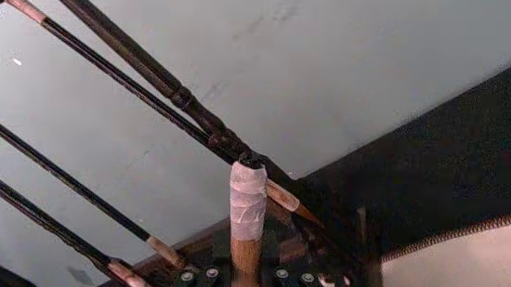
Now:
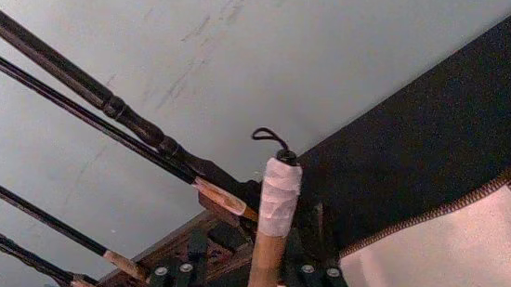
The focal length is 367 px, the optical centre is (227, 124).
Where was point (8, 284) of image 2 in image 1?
[33, 263]
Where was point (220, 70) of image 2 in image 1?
[268, 69]
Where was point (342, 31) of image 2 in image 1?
[395, 38]
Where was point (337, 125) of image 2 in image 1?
[379, 133]
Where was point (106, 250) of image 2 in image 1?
[149, 236]
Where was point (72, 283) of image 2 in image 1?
[109, 266]
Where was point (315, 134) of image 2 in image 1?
[355, 139]
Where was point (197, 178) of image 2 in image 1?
hidden
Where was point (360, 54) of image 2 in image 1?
[412, 63]
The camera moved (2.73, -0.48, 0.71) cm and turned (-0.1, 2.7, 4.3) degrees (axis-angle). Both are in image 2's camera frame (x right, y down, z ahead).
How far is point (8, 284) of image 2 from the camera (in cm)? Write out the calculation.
In image 1: (33, 263)
Lens distortion: small
With the camera's turn undone = (33, 263) rotated by (0.1, -2.7, -4.3) degrees = (22, 281)
Parallax in x = 22 - 8 = 14 px
Pixels from centre = 22 - 227 = -205 px
Depth = (focal length * move right - pixels from centre * move ahead) / parallax = (367 * 2.73 - (-205) * 0.71) / 14 = (1001.91 - (-145.55)) / 14 = 1147.46 / 14 = 82.0 cm
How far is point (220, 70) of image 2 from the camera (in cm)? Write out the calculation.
In image 1: (268, 69)
Lens distortion: small
With the camera's turn undone = (268, 69) rotated by (0.1, -2.7, -4.3) degrees = (246, 66)
Parallax in x = 246 - 220 = 26 px
Pixels from centre = 246 - 227 = 19 px
Depth = (focal length * move right - pixels from centre * move ahead) / parallax = (367 * 2.73 - 19 * 0.71) / 26 = (1001.91 - 13.49) / 26 = 988.42 / 26 = 38.0 cm
